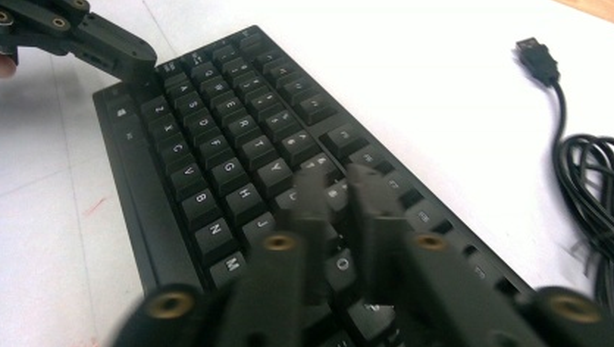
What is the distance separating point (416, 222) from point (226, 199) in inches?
3.31

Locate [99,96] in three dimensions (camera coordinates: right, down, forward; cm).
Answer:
(-13.8, -5.1, 21.1)

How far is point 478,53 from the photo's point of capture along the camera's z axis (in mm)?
231

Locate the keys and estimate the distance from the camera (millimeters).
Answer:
[216, 146], 168 millimeters

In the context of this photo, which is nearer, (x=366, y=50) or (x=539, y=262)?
(x=539, y=262)

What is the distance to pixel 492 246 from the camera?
14.7 centimetres

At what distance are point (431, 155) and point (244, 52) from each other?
0.141 m

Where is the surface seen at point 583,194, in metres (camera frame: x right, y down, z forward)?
(0.130, 0.010, 0.149)

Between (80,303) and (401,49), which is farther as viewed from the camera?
(401,49)

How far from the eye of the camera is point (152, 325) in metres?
0.052

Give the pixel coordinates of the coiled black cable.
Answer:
[591,190]

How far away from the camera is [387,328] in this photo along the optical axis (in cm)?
11.0

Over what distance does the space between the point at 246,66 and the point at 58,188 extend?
13.4 cm

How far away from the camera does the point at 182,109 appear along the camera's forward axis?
188 millimetres

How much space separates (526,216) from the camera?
0.154 metres

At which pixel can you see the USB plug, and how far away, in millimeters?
(536, 56), 214 millimeters

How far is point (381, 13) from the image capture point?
271 mm

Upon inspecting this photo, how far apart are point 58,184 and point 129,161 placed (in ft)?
0.185

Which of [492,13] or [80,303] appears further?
[492,13]

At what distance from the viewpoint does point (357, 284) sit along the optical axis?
0.393 feet
